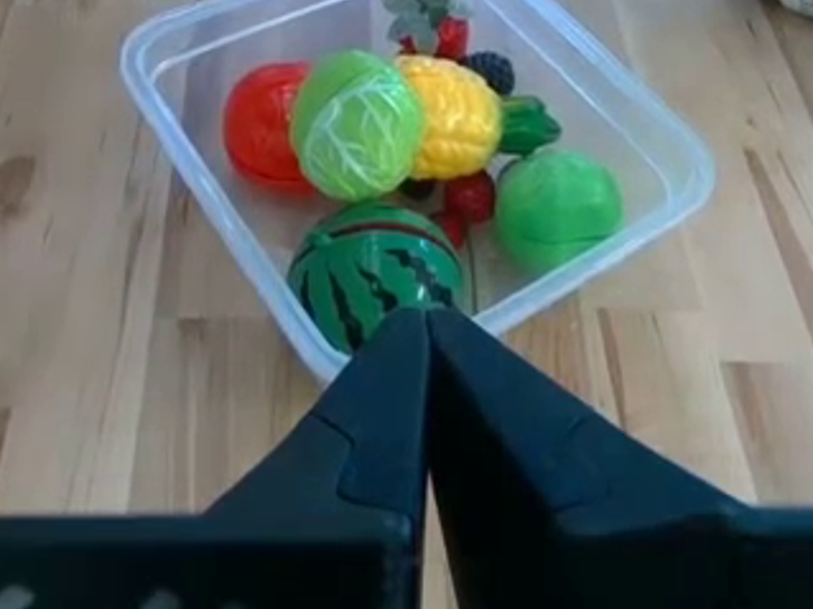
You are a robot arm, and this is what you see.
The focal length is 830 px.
Do you know how wide the green fruit at (358, 113) is?
About 4.7 cm.
Estimate the distance between the camera and the green fruit at (358, 113).
About 28.4 cm.
The striped melon ball at (375, 266) is how far from the camera?
About 27.5 cm.
